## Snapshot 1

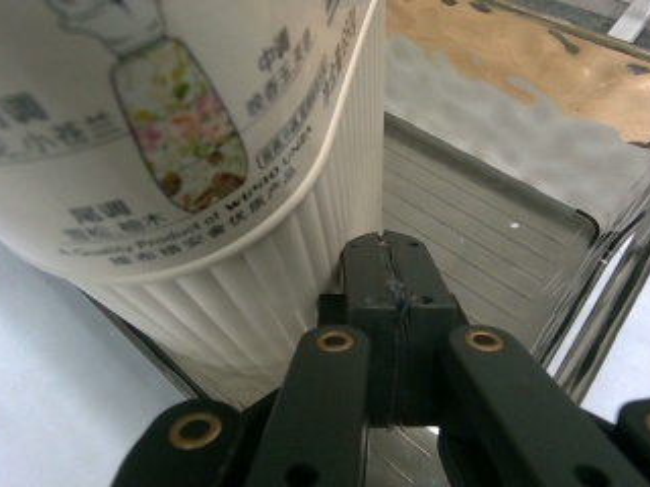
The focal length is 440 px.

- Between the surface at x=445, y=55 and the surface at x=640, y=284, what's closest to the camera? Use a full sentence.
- Checking the surface at x=445, y=55 against the surface at x=640, y=284, the one with less depth is the surface at x=640, y=284.
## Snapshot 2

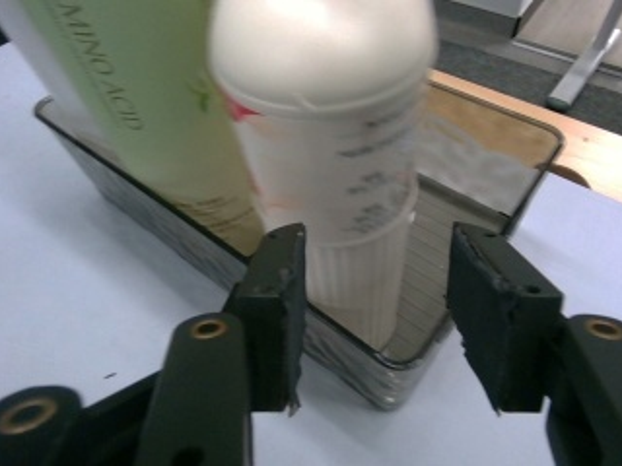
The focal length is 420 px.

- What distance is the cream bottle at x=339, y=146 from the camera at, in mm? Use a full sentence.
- The cream bottle at x=339, y=146 appears at a camera distance of 105 mm.
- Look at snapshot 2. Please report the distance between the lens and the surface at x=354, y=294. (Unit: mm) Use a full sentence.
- By my estimate, the surface at x=354, y=294 is 165 mm from the camera.
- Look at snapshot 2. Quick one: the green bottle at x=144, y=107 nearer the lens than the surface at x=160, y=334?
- yes
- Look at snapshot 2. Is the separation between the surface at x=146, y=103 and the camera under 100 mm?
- no
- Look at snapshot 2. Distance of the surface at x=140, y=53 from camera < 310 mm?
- yes
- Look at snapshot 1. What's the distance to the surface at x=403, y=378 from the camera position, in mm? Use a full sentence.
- The distance between the lens and the surface at x=403, y=378 is 80 mm.
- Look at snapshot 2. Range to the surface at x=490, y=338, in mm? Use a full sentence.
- The z-distance from the camera to the surface at x=490, y=338 is 77 mm.
